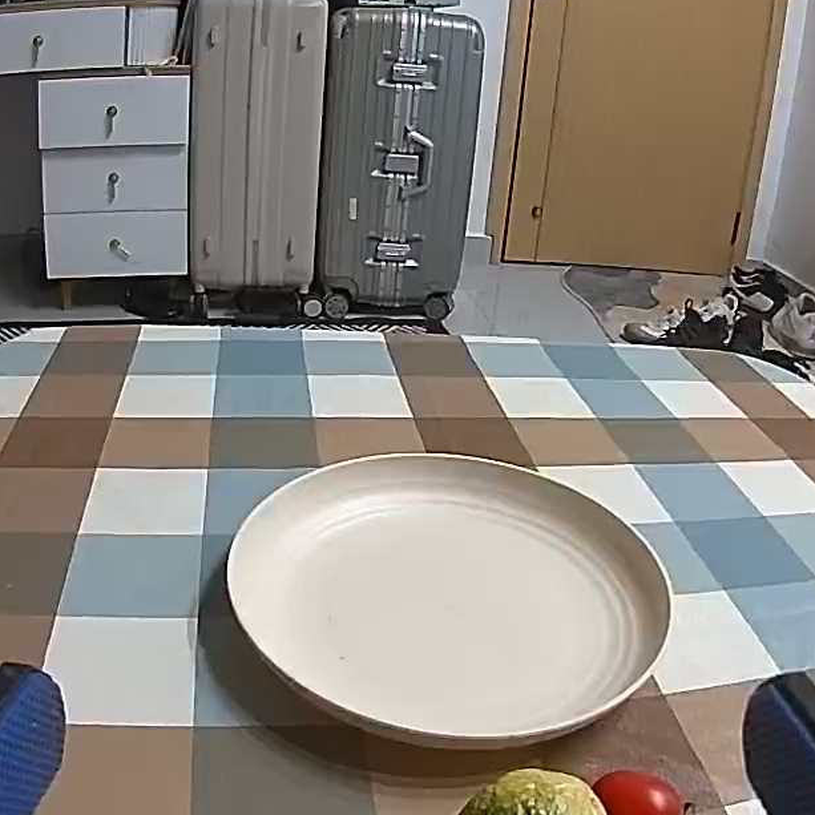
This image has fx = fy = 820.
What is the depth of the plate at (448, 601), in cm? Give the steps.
Actual span ≈ 19.5 cm
Opposite edges: (229, 557), (662, 644)
Span in the image = √((662 − 229)² + (644 − 557)²) = 442 px
Distance = focal length × actual span / span in the image = 820 × 19.5 / 442 = 36.2 cm
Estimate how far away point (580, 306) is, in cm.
224.1
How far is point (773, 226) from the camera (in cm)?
259.5
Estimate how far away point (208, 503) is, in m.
0.436
